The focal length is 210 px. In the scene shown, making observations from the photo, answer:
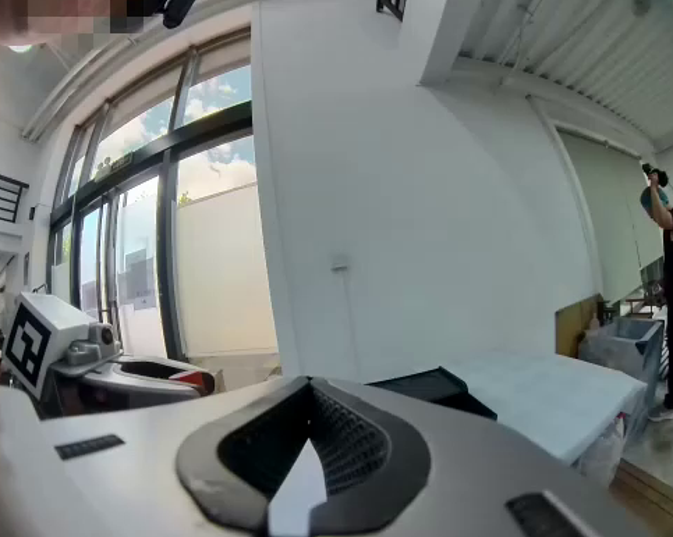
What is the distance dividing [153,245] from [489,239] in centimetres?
240.0

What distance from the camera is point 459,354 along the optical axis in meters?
1.009

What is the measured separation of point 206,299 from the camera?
135.4 centimetres

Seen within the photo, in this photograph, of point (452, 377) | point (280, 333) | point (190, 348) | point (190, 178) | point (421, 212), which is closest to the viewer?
point (452, 377)

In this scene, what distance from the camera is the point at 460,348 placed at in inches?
39.91

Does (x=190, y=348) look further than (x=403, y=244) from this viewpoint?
Yes

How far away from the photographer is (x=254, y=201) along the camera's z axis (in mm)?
1422

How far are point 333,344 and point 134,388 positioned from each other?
0.973m

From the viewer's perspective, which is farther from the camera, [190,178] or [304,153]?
[190,178]

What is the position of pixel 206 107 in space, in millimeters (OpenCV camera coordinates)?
(-1188, -1569, 1520)

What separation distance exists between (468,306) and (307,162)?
1191mm

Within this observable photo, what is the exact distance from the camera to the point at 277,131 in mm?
1153

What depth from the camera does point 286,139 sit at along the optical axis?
3.756ft

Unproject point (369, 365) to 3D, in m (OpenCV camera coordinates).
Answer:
(0.176, 0.488, 1.005)

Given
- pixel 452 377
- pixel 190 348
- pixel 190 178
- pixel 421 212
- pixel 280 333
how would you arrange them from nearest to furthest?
1. pixel 452 377
2. pixel 280 333
3. pixel 421 212
4. pixel 190 348
5. pixel 190 178

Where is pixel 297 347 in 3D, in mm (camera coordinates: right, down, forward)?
(-193, 398, 1003)

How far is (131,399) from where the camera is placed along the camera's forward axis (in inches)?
3.77

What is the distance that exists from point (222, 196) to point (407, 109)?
4.750 feet

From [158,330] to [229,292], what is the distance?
0.744 meters

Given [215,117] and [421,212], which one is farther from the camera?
[215,117]

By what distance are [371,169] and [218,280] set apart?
4.097 feet

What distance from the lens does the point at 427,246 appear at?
1.074m

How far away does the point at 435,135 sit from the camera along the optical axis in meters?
1.152
